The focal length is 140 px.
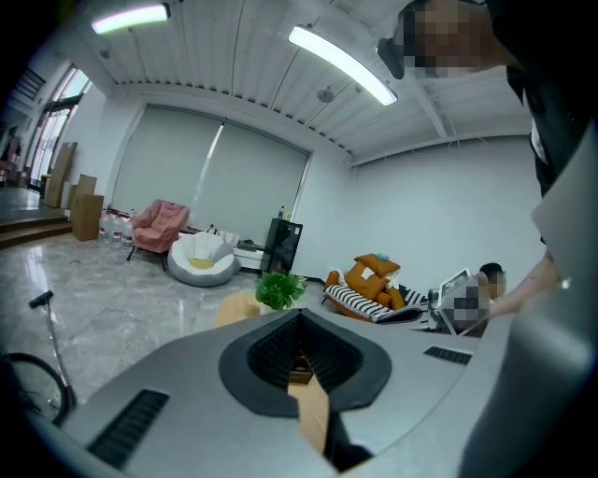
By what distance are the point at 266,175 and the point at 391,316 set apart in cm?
265.9

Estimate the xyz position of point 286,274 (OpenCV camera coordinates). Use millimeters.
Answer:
(-167, 526, 2142)

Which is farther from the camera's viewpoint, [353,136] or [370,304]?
[353,136]

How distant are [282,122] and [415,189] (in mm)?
2407

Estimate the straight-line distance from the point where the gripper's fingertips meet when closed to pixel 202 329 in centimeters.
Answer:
127.8

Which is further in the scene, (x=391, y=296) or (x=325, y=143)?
(x=325, y=143)

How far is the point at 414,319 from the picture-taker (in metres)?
0.188

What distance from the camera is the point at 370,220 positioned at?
228.0 cm

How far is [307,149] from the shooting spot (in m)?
2.582

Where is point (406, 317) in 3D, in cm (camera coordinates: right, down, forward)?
(22.3, 15.8, 22.3)

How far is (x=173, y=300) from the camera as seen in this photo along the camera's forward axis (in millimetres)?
1042

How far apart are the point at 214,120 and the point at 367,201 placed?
124.56 inches

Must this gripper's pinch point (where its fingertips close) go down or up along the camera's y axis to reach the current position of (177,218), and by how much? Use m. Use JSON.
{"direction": "up", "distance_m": 0.370}

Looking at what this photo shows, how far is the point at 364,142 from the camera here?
218.4cm

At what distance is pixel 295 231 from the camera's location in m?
2.081

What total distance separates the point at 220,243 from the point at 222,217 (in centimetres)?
51.1

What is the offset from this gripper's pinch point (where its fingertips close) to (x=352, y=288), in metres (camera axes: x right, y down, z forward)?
(0.728, 0.596, 1.638)

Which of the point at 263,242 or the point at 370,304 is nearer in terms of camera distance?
the point at 370,304

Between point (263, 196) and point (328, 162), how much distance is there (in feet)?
4.910

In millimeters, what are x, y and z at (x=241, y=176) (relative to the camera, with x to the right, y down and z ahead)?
(-969, -1104, 2247)

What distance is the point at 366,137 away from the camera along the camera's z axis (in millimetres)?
2046

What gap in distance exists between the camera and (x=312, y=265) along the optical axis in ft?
9.252

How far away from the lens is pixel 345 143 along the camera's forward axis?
2.424 m

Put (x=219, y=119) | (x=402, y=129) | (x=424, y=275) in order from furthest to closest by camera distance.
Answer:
(x=219, y=119) → (x=402, y=129) → (x=424, y=275)

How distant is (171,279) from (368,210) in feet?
10.290

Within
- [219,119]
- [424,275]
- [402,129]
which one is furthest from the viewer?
[219,119]

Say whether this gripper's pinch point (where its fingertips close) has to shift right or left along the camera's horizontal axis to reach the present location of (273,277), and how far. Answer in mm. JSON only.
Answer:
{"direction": "left", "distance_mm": 116}
